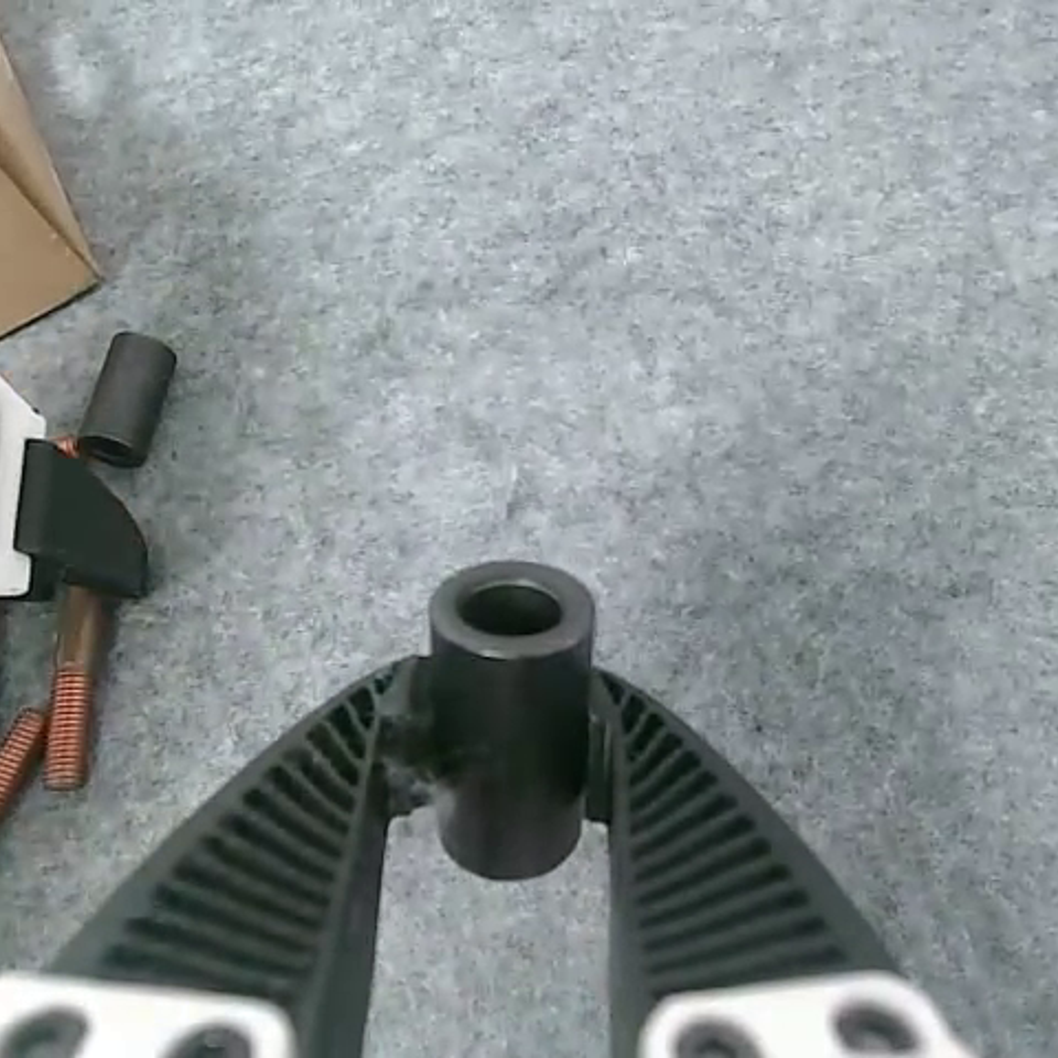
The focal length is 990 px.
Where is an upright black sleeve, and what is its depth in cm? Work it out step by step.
Pixel: (508, 717)
Opposite edges: (377, 715), (588, 724)
Span in pixels = √((588 - 377)² + (724 - 715)²) = 211 px
Actual span ≈ 2.4 cm
Depth = focal length · actual span / span in pixels = 990 · 2.4 / 211 = 11.3 cm
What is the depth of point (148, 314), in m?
0.303
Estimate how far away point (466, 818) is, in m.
0.116
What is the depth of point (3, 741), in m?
0.242
